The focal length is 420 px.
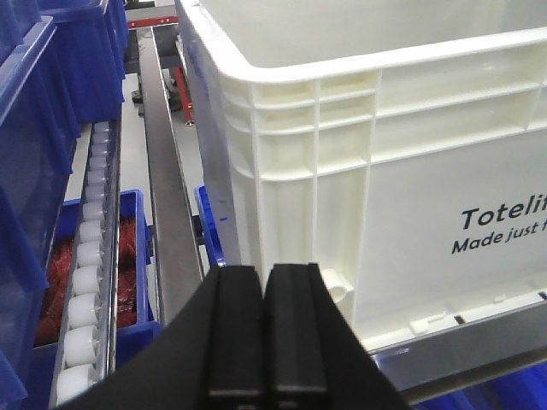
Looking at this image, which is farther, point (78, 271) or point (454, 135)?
point (78, 271)

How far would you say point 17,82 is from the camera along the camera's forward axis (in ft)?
1.18

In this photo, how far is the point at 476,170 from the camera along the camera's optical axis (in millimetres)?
239

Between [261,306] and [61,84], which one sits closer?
[261,306]

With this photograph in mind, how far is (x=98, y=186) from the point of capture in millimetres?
527

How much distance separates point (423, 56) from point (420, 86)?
0.049 feet

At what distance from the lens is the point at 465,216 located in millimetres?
261

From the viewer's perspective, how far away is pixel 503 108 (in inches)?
8.47

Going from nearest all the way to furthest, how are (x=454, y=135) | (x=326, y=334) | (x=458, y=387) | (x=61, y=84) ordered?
(x=326, y=334)
(x=454, y=135)
(x=458, y=387)
(x=61, y=84)

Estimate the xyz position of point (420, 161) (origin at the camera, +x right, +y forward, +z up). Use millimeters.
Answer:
(82, 221, 13)

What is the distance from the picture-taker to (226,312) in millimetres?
97

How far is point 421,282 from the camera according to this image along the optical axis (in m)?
0.29

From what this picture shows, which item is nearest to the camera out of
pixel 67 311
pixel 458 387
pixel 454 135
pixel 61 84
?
pixel 454 135

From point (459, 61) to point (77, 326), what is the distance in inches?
13.53

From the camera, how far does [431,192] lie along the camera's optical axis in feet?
0.79

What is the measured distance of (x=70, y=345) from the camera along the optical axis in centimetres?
33.8

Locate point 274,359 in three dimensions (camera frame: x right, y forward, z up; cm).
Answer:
(0.2, 7.8, -3.2)

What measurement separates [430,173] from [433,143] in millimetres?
21

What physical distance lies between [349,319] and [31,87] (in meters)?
0.38

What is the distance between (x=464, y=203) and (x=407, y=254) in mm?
46

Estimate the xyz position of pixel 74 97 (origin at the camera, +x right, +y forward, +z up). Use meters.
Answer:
(-0.271, 0.621, 0.127)

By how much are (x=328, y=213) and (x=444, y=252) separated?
10.0 cm
